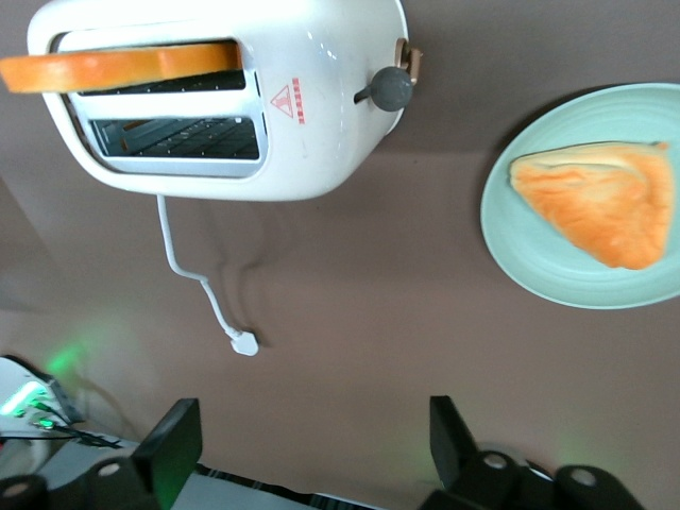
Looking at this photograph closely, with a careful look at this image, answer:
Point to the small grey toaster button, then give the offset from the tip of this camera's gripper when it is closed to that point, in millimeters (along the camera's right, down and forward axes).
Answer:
[389,89], offset (34, -145, 70)

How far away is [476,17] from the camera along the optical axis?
12.13 inches

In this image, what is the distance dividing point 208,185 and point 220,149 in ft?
0.083

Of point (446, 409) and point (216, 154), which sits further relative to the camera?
point (216, 154)

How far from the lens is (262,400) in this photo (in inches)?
26.82

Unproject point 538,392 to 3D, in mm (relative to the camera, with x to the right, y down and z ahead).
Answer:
(231, 163, 486)

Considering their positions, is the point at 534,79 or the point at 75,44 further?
the point at 534,79

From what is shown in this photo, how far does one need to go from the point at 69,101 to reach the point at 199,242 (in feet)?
0.891

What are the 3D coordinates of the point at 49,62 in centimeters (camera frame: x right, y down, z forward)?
(-13.6, -8.9, 18.6)

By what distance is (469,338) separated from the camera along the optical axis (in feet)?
1.555

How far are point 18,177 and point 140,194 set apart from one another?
0.214 meters

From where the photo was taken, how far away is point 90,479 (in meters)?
0.093

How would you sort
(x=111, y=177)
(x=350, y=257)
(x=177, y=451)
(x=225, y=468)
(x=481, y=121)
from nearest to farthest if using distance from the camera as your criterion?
(x=177, y=451)
(x=111, y=177)
(x=481, y=121)
(x=350, y=257)
(x=225, y=468)

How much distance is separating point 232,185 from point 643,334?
16.24 inches

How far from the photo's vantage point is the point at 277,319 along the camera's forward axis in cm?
56.1

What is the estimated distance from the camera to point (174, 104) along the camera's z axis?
24.9 centimetres

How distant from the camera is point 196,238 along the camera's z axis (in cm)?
52.7

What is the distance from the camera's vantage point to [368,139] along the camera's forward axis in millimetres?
261
